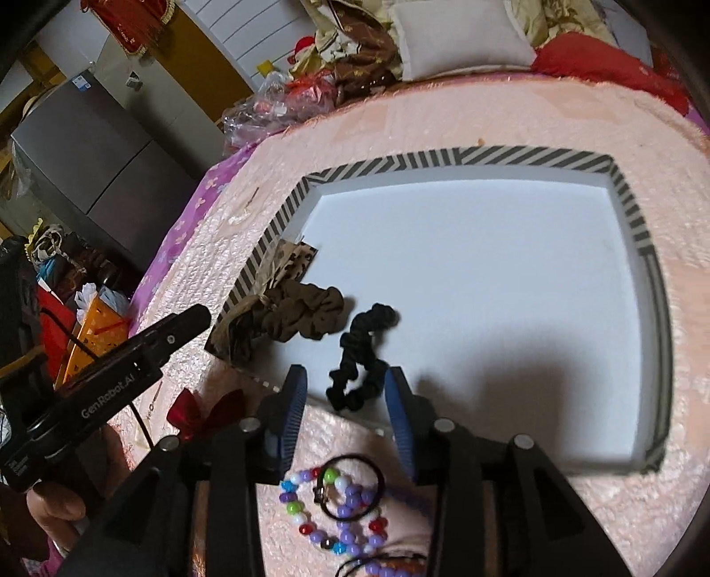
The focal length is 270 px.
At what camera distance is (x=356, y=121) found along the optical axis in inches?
16.74

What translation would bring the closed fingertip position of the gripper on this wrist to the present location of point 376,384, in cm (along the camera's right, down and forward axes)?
(1.9, 1.4, 3.3)

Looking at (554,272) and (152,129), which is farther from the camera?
(152,129)

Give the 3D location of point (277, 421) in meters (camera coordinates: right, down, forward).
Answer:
(-0.021, 0.038, 0.081)

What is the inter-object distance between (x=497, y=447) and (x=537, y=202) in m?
0.196

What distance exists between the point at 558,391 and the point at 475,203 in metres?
0.160

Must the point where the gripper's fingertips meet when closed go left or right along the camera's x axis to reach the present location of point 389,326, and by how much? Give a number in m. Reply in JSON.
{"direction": "right", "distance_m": 0.031}

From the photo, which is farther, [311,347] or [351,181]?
[351,181]

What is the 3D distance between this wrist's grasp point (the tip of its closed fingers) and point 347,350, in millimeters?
40

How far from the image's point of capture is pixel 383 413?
0.509ft

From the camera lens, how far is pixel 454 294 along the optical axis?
0.172m

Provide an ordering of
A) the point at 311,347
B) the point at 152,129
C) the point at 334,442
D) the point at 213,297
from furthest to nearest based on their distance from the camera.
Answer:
the point at 152,129 > the point at 213,297 > the point at 311,347 > the point at 334,442

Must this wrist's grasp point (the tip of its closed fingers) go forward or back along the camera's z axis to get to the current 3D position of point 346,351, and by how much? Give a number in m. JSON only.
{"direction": "forward", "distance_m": 0.039}

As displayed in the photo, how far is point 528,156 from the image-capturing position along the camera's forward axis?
0.532ft

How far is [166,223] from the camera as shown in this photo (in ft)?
3.749

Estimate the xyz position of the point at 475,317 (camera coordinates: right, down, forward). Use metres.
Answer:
(0.084, 0.009, 0.156)

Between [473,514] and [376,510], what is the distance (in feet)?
0.369

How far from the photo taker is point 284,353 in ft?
0.718

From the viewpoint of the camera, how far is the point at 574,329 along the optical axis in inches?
4.63

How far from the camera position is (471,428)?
12.6 centimetres

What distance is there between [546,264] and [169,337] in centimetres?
24.4

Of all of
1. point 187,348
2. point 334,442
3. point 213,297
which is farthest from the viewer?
point 213,297

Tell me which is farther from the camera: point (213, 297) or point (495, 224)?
point (213, 297)

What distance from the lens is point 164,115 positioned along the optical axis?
107.4cm

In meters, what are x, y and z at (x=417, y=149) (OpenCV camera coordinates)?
(0.092, -0.189, 0.288)

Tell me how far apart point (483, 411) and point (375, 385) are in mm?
68

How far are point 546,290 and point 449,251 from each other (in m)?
0.078
